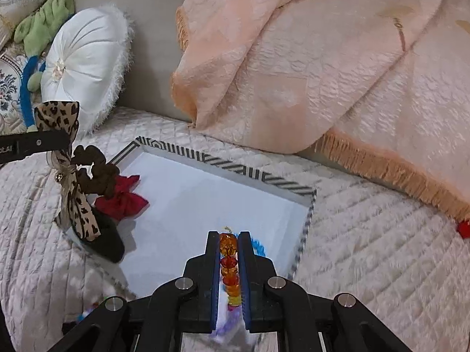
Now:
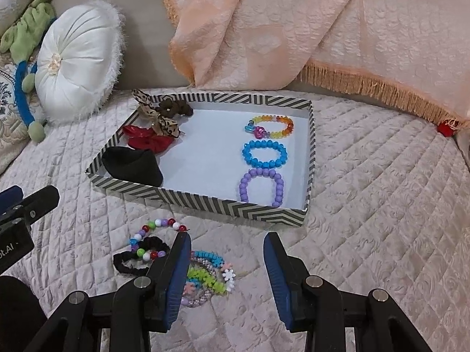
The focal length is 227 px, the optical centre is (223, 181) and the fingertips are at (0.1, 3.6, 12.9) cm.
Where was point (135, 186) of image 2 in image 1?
[94, 253]
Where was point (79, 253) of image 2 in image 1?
[38, 301]
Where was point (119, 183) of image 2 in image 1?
[81, 243]
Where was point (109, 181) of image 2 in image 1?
[73, 236]
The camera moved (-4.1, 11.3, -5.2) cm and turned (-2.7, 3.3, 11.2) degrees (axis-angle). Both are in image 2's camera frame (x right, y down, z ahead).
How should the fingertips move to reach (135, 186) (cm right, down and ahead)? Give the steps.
Match in image 1: (94, 253)
Lens distortion: too large to triangulate
Depth: about 28.3 cm
Right of the camera: about -11.6 cm
Down from the camera: about 0.6 cm
From the fingertips = (right, down, depth) - fingertips = (-11.6, 0.6, 28.3) - (0.1, 3.6, 12.9) = (-11.7, -3.0, 15.4) cm
Between the fingers? no
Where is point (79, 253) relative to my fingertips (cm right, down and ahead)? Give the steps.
Match in image 1: (38, 301)
Lens distortion: too large to triangulate
Depth: about 25.6 cm
Right of the camera: about -19.9 cm
Down from the camera: about 10.0 cm
From the fingertips = (right, down, depth) - fingertips = (-19.9, 10.0, 25.6) - (0.1, 3.6, 12.9) = (-20.0, 6.4, 12.7) cm
Between the fingers? no
